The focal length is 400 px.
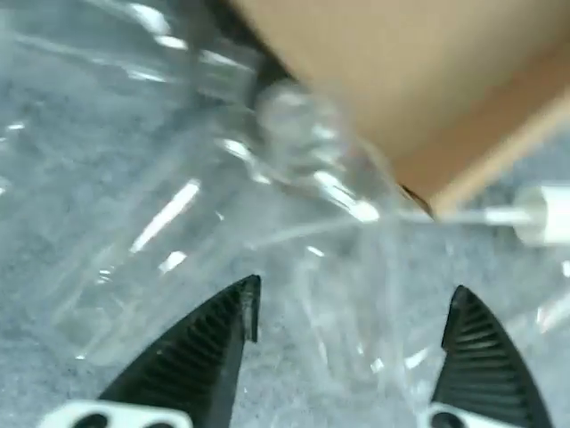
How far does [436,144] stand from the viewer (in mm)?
149

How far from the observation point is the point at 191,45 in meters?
0.144

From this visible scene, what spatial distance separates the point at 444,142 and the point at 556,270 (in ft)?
0.252

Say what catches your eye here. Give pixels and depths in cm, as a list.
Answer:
- bottle (312, 177): 15.7 cm

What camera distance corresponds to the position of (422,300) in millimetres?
170

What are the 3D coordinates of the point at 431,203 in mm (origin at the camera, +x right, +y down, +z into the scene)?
(41, -3, 120)

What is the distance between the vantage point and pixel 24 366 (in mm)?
172

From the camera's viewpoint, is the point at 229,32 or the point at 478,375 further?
the point at 229,32

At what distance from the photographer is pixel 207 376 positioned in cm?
8.8

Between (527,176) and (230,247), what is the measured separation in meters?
0.121

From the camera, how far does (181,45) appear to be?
0.144 m

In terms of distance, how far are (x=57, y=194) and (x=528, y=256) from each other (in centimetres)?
19.0

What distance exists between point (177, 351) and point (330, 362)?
101 millimetres

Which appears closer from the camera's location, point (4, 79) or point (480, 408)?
point (480, 408)

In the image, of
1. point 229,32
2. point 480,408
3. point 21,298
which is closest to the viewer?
point 480,408

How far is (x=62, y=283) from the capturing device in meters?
0.164

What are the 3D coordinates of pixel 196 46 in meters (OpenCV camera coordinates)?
(-0.035, -0.060, 0.144)

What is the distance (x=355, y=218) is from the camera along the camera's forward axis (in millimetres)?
161
